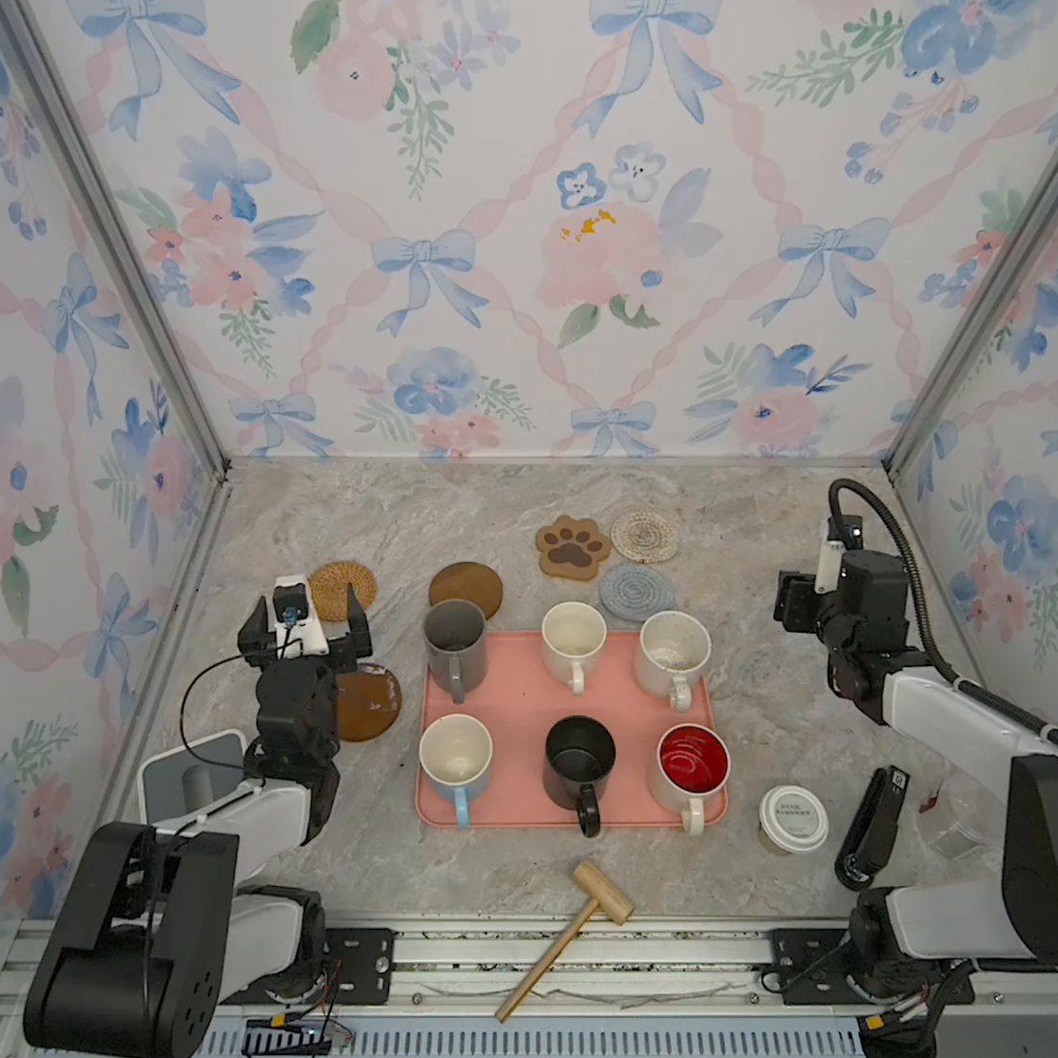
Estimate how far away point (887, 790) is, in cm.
84.1
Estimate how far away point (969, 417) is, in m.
1.083
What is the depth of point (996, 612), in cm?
102.0
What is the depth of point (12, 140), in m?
0.771
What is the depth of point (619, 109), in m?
0.846
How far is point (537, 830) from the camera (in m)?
0.846
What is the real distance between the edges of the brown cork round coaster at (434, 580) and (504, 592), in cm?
10.8
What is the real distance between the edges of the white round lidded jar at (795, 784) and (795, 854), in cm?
7.3
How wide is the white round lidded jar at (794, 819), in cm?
8.3
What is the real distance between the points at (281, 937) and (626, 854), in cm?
39.7
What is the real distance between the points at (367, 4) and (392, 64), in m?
0.060
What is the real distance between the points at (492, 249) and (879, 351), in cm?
61.9
